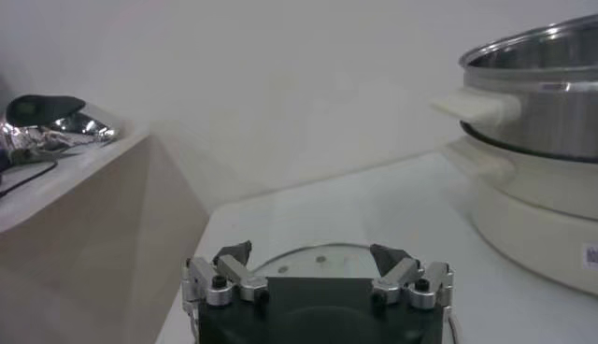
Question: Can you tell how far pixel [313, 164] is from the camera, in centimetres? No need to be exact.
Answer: 65 centimetres

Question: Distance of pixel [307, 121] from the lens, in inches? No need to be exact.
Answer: 24 inches

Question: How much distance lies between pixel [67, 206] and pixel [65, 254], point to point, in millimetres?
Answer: 141 millimetres

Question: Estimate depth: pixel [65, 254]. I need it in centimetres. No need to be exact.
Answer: 74 centimetres

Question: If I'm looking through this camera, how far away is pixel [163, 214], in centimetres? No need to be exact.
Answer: 70 centimetres

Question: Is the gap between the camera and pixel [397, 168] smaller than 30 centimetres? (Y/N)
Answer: N

